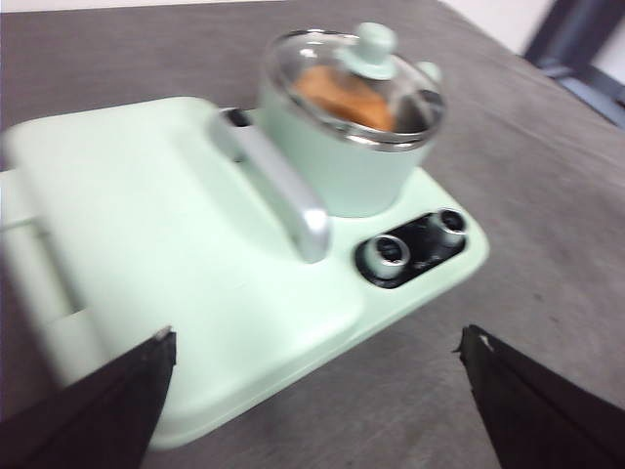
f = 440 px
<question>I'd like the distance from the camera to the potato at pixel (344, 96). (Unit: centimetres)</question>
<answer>38.0 centimetres, roughly.</answer>
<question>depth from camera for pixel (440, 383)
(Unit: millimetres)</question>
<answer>Approximately 383 millimetres.</answer>
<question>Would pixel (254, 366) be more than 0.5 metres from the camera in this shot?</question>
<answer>nope</answer>
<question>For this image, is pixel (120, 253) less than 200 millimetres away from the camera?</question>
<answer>nope</answer>
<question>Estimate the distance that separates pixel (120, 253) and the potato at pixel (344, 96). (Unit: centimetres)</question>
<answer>Roughly 22.0 centimetres in a straight line.</answer>
